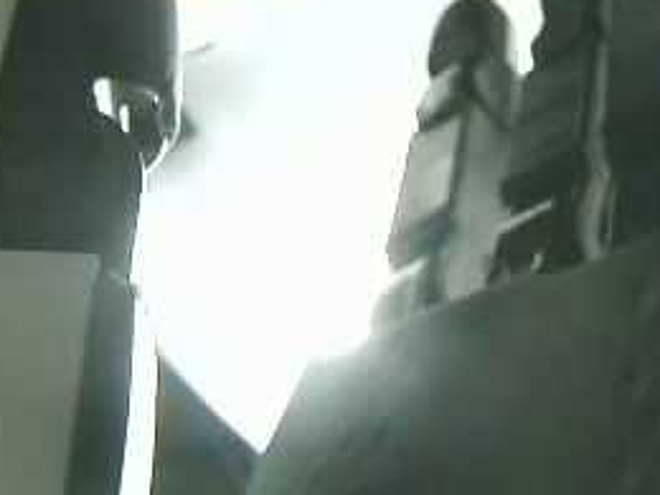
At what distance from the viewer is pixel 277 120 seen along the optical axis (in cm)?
65.4

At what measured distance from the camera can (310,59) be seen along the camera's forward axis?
617 mm

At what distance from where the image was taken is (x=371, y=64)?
0.591 meters

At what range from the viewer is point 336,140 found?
63.3cm

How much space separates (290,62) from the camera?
0.626 meters

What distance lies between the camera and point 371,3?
57.2 centimetres
